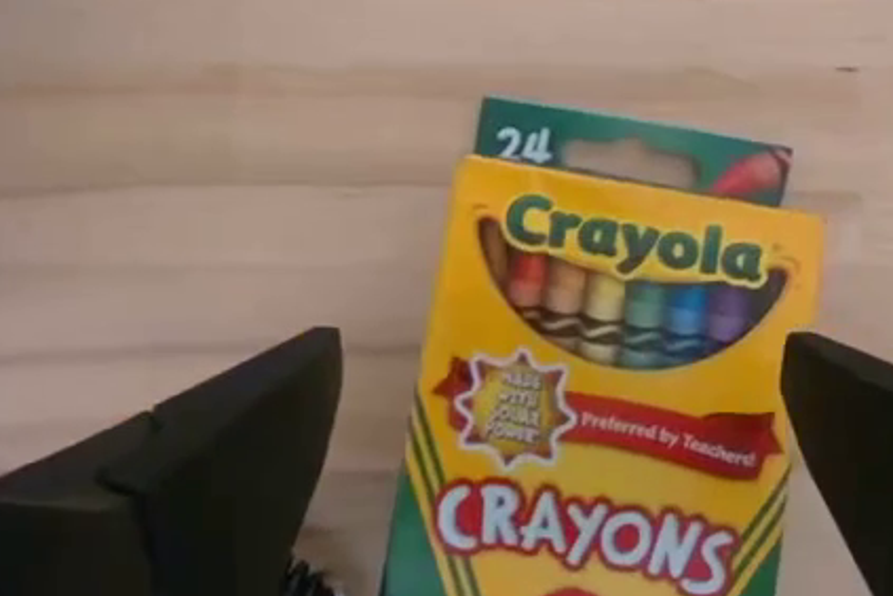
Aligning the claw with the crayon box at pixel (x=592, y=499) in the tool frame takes 0 cm right and 3 cm down.
